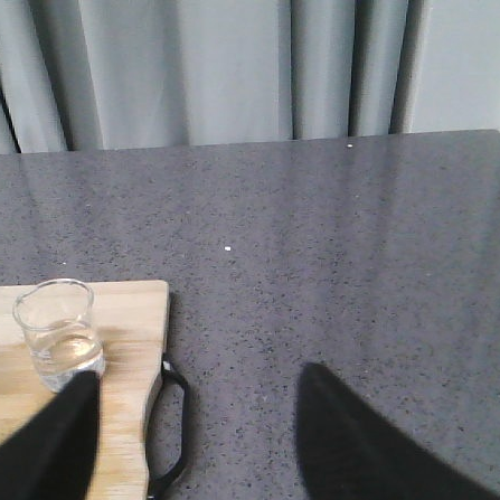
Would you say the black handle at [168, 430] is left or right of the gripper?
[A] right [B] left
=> B
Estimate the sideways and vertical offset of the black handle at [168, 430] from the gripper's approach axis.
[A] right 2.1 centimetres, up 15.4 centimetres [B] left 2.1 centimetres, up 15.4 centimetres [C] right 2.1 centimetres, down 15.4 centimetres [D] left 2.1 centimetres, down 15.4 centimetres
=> D
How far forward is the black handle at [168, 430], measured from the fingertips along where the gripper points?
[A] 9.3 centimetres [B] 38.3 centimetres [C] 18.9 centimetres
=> C
